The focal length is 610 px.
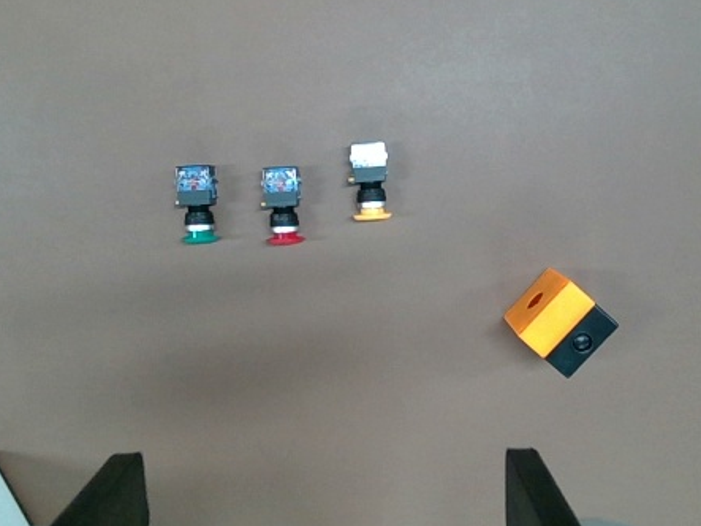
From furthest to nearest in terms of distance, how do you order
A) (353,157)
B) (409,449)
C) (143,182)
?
(409,449)
(143,182)
(353,157)

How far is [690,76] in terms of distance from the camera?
1.974 ft

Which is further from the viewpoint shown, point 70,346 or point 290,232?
point 70,346

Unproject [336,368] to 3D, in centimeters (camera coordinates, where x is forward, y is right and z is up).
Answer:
(67.5, -1.5, -11.4)

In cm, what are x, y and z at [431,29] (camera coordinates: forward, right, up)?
(60.5, 8.1, 23.5)

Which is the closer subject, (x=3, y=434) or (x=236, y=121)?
(x=236, y=121)

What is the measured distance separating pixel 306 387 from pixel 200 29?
393mm

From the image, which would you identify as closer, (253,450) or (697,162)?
(697,162)

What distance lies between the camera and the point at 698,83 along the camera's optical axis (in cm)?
60.2

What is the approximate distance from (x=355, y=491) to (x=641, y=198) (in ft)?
1.468

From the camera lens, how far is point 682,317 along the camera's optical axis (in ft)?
2.126

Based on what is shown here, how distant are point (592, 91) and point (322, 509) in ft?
1.779

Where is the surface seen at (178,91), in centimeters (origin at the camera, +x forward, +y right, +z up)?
(62.8, -17.7, 17.7)

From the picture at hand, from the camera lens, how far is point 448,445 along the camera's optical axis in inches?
27.04

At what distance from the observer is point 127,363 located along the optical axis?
2.241ft

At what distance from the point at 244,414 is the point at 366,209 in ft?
0.882

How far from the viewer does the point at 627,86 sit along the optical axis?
1.989ft

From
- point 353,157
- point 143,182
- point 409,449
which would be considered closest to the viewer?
point 353,157

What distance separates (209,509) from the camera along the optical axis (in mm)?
712

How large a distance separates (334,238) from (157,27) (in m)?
0.281

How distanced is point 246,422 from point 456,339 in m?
0.250

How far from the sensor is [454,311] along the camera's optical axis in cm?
65.7

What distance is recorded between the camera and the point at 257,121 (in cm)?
63.0
